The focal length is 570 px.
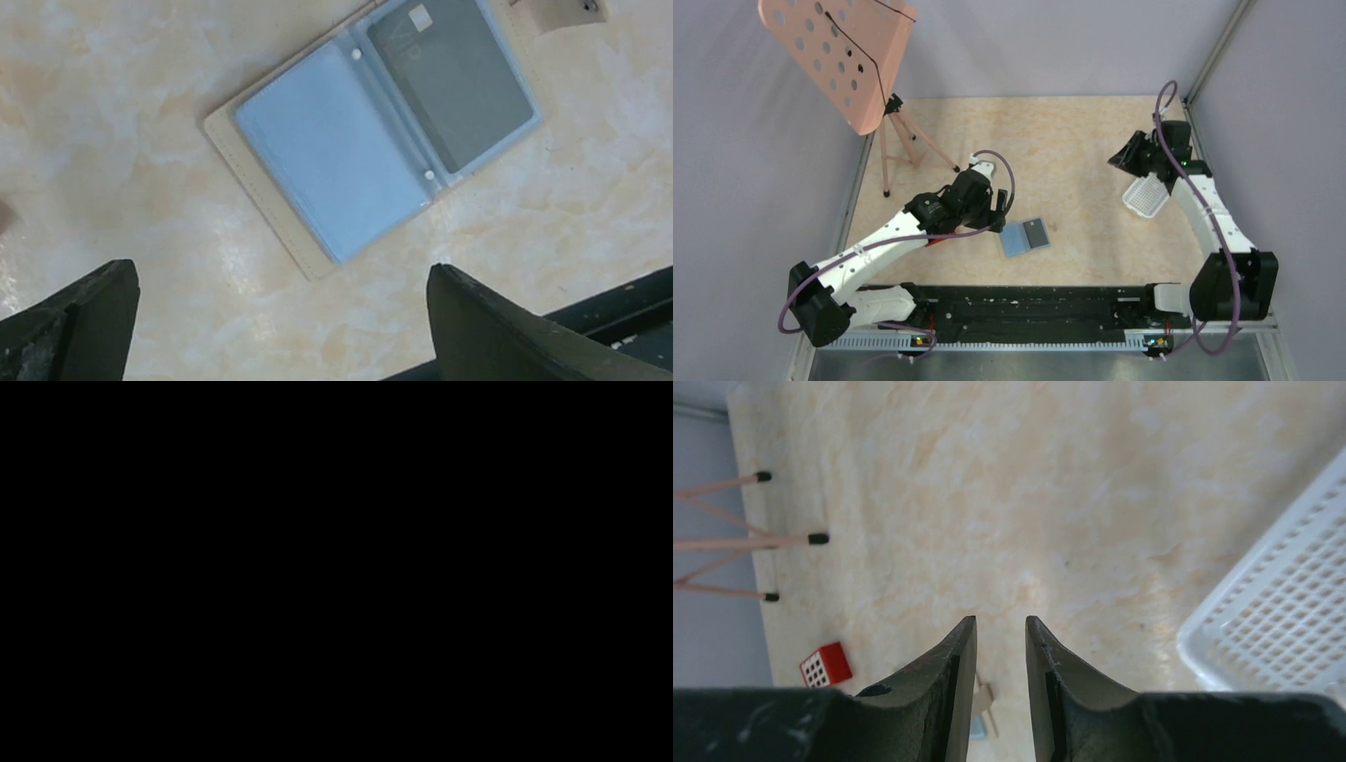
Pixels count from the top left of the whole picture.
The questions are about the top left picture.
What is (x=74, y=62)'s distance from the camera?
0.250 meters

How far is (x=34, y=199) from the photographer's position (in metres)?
0.256

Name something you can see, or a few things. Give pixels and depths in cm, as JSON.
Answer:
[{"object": "card holder", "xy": [330, 152], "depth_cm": 27.9}]

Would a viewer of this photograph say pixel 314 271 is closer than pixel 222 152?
No

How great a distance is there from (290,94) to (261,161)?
0.036 metres

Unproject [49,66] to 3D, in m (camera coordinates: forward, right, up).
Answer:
(0.248, -0.130, 0.056)

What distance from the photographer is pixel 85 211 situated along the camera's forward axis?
0.864ft

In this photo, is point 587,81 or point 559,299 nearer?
point 587,81

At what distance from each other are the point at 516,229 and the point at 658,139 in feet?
0.313

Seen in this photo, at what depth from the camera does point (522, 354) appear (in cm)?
9.3

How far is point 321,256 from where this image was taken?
0.297 m

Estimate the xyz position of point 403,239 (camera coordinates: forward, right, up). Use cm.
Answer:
(30.9, 3.5, -2.6)

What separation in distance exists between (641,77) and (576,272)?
0.370 feet

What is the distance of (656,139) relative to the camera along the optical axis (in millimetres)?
336

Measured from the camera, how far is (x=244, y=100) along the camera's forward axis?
10.56 inches

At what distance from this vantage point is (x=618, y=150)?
33.1cm

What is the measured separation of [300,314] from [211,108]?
4.62 inches
